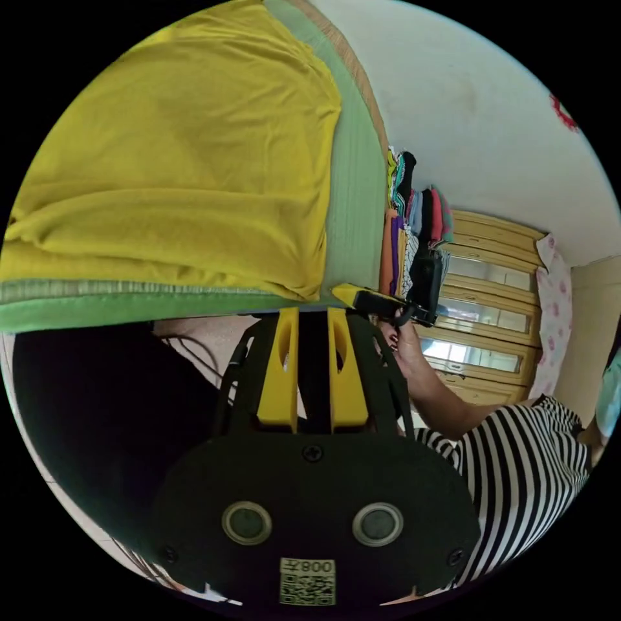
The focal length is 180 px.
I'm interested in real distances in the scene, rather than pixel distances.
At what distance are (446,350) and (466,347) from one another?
0.627 feet

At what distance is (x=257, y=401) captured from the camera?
67 millimetres

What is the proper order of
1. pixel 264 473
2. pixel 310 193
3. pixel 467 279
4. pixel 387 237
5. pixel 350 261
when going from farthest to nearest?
pixel 467 279 → pixel 387 237 → pixel 350 261 → pixel 310 193 → pixel 264 473

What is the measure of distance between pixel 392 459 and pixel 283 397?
4.7cm

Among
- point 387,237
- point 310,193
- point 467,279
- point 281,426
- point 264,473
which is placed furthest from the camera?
point 467,279

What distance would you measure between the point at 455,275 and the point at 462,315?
35.1 centimetres

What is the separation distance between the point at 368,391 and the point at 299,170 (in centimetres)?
23.4

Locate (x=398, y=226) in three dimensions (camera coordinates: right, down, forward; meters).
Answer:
(0.382, -0.401, 0.710)

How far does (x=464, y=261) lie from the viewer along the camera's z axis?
1.21 m

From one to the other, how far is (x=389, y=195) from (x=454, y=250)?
926 mm

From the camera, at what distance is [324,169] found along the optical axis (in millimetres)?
215

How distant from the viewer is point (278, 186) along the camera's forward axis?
0.519 ft

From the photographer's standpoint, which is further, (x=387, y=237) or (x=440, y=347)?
(x=440, y=347)

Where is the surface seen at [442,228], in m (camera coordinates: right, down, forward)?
(0.906, -0.612, 0.996)

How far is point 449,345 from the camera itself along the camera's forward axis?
1357 millimetres

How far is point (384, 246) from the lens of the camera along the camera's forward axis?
2.428 feet

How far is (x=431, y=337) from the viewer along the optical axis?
4.702ft

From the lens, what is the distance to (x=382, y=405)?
0.07 metres

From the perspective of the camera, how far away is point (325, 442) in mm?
50

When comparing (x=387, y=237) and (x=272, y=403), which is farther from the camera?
(x=387, y=237)

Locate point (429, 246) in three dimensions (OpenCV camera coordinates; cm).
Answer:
(80.6, -48.5, 105.5)

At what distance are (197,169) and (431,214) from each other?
1.42m

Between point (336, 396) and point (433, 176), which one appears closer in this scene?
point (336, 396)
